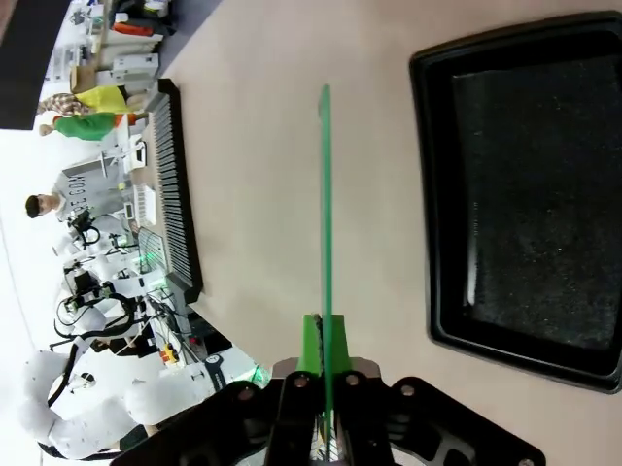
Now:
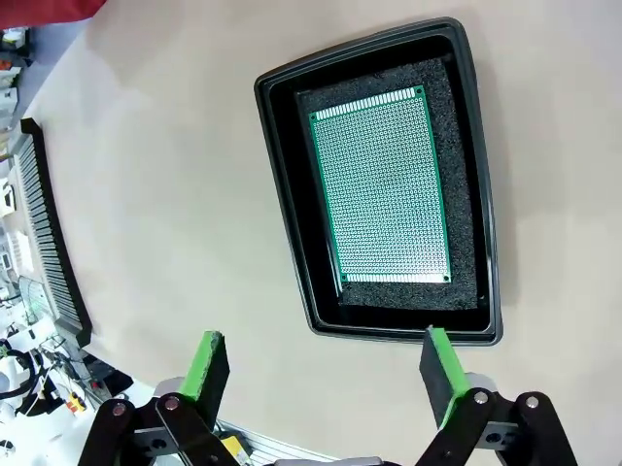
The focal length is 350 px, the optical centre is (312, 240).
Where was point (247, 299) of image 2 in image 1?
[367, 290]
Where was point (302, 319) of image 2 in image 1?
[421, 323]
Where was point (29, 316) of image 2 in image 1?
[143, 266]
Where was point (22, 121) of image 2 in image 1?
[160, 81]
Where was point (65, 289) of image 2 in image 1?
[183, 246]
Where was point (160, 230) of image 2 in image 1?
[290, 204]
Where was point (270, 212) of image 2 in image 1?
[410, 202]
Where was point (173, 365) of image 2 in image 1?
[275, 341]
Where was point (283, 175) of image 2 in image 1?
[431, 163]
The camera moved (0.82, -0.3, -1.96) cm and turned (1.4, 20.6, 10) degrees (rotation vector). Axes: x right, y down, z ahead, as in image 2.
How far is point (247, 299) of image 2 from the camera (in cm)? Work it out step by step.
Match in image 1: (367, 290)
Lens distortion: small
Corrected for the turn = (367, 290) rotated by (-1.4, -20.6, -10) degrees = (249, 300)
Disparity in x = 249 - 247 = 2 px, too small to triangulate
Depth by eye ≈ 32.3 cm
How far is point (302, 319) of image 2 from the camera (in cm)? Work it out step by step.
Match in image 1: (421, 323)
Lens distortion: small
Corrected for the turn = (421, 323) rotated by (-1.4, -20.6, -10) degrees = (305, 319)
Disparity in x = 305 - 302 = 3 px, too small to triangulate
Depth by eye ≈ 29.5 cm
